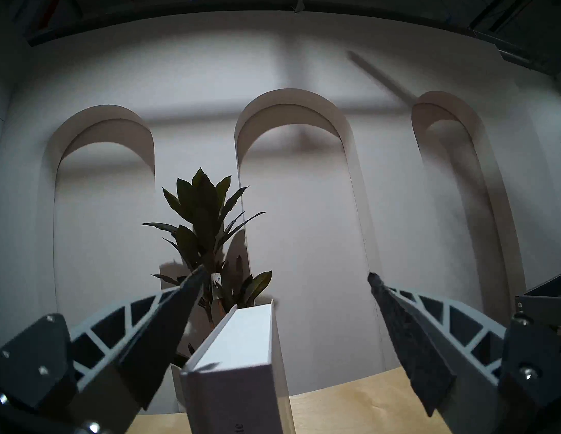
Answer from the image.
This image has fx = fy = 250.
> Which one is less deep in the scene, the surface at (x=162, y=286) or the surface at (x=307, y=209)?
the surface at (x=162, y=286)
> How much distance separates the camera from the surface at (x=73, y=131), in feet? Spell it out.
five feet
> depth of the surface at (x=311, y=166) relative to the surface at (x=251, y=427), how much more
(Unit: feet) Spell it out.
six feet
> Along the viewing direction, how far away is the surface at (x=461, y=127), in feet? Spell it out.
seven feet
> Say the depth of the surface at (x=445, y=54). (Unit: feet) Spell it out.
six feet
> From the surface at (x=311, y=166), how far is the surface at (x=73, y=131), in feet? Spell it out.
six feet
> Work out how far the surface at (x=307, y=209) is from the surface at (x=461, y=127). (Unit: feet) Spell it out.
six feet
